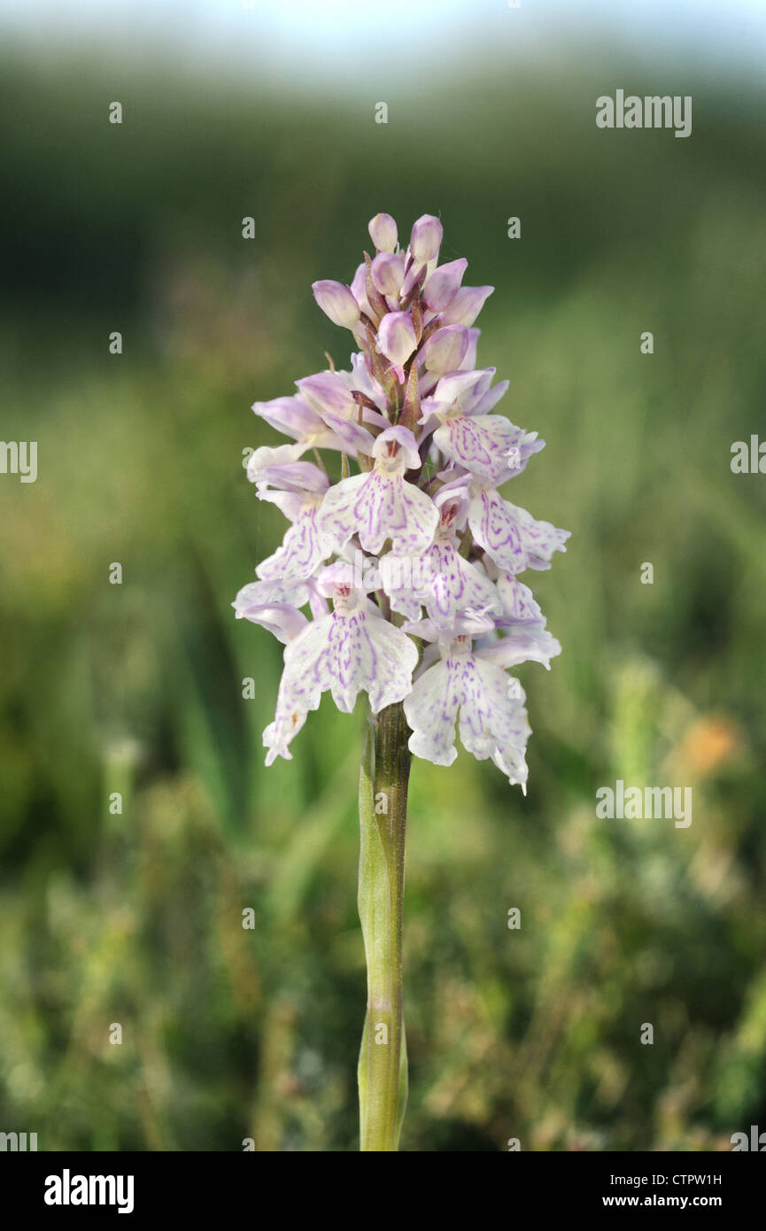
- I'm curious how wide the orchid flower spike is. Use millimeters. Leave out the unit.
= 30
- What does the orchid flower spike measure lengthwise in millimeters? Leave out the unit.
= 57
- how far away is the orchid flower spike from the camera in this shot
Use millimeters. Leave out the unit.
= 160
